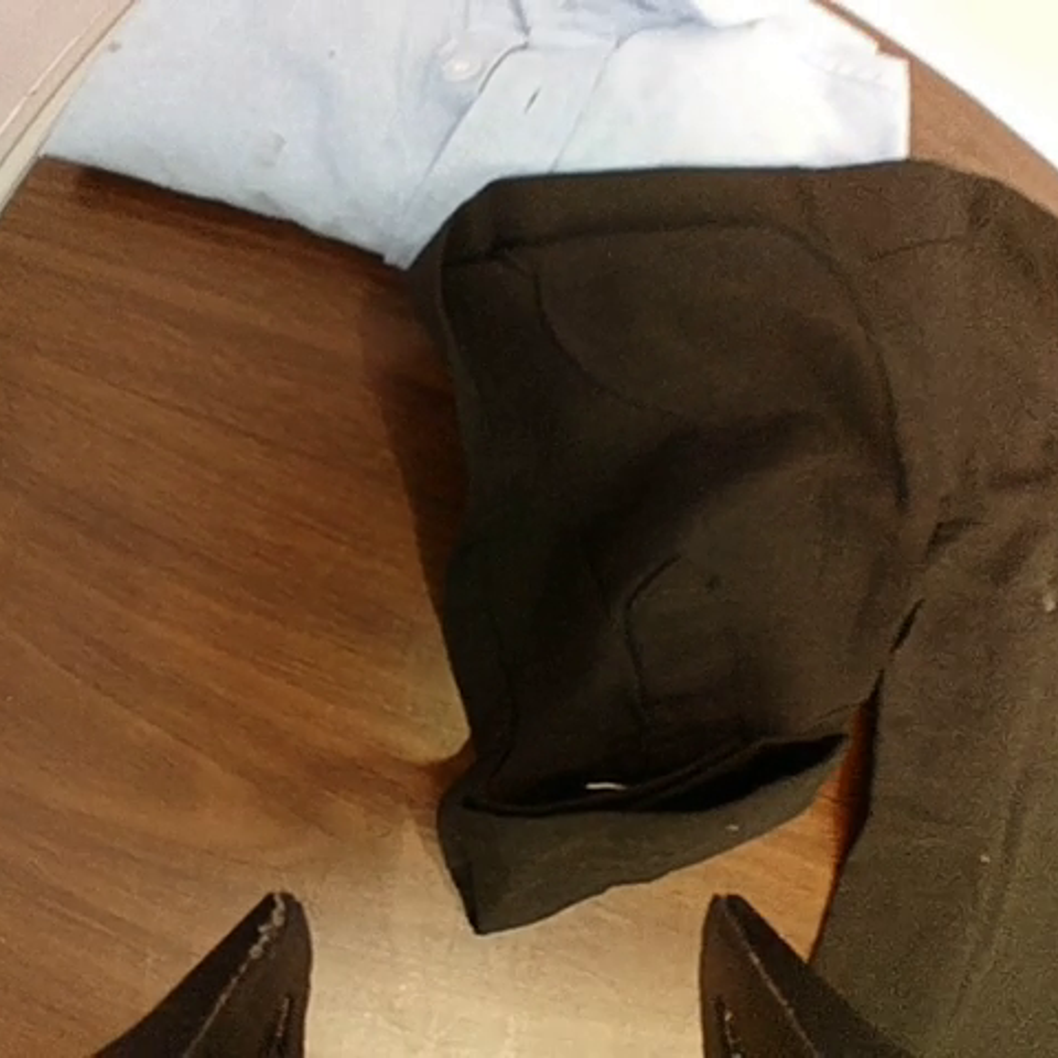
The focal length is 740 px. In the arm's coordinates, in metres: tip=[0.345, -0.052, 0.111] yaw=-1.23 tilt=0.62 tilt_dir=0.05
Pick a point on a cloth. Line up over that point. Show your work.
Cloth: pixel (349, 120)
Where the gripper would land: (429, 809)
Offset right in the image ≈ -0.031 m
Offset up in the image ≈ 0.189 m
Image right, in the arm's axes = (cos(yaw), sin(yaw)) = (cos(-1.23), sin(-1.23)) = (0.334, -0.942)
Image up, in the arm's axes = (-sin(yaw), cos(yaw)) = (0.942, 0.334)
Move = offset right * image right + offset up * image up = -0.031 * (0.334, -0.942) + 0.189 * (0.942, 0.334) = (0.168, 0.092) m
New position = tip + move = (0.345, -0.052) + (0.168, 0.092) = (0.513, 0.040) m
Length of the move = sqrt(0.168^2 + 0.092^2) = 0.192 m
Lined up to begin with (within 0.02 m)? 0.192 >= 0.02, so no
